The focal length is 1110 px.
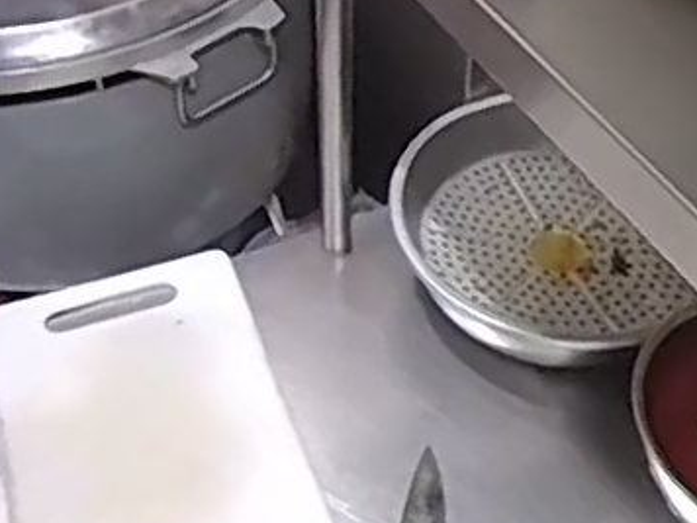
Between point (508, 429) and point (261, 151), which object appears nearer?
point (508, 429)

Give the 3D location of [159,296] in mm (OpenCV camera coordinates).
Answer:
(-147, 27, 876)

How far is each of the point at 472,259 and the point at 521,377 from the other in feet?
0.32

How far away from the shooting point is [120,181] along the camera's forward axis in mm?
1005

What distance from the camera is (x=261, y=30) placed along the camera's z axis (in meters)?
0.91

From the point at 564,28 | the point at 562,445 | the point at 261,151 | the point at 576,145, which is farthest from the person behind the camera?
the point at 261,151

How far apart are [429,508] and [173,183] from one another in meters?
0.42

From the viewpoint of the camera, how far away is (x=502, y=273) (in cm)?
86.0

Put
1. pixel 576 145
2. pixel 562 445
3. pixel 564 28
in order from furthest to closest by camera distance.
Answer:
1. pixel 562 445
2. pixel 576 145
3. pixel 564 28

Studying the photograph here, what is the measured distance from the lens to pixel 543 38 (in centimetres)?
66.1

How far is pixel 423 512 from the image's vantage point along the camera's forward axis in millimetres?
747

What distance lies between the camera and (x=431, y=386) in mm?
838

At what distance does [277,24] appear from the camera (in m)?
0.92

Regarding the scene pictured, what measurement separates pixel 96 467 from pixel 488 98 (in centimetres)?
42.1

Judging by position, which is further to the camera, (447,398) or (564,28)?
(447,398)

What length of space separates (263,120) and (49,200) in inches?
8.44

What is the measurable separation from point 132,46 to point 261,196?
253mm

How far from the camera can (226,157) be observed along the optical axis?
100.6cm

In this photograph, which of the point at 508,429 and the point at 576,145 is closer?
the point at 576,145

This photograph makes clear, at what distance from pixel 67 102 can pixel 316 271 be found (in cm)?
23.9

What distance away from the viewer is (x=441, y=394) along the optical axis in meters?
0.83

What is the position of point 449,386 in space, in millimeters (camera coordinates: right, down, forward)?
(75, 93, 838)

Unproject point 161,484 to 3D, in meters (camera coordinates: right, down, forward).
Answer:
(-0.128, 0.152, 0.780)
